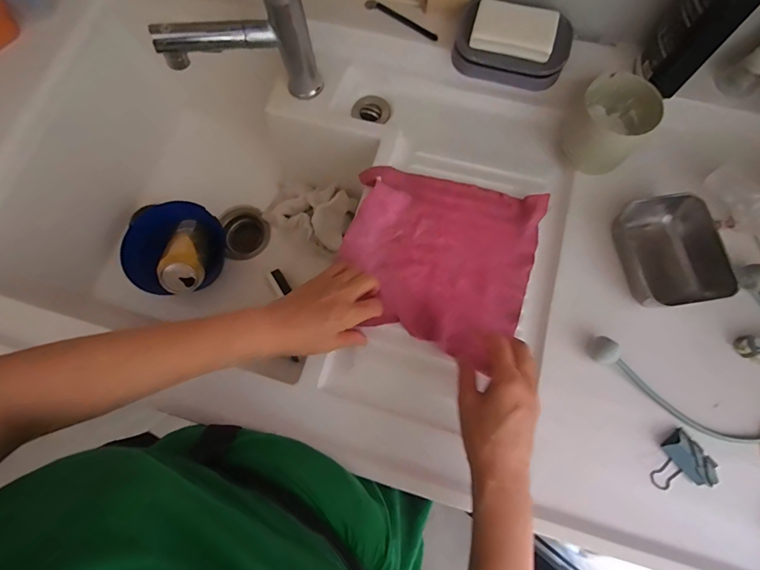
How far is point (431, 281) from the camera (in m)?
0.496
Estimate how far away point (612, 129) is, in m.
0.464
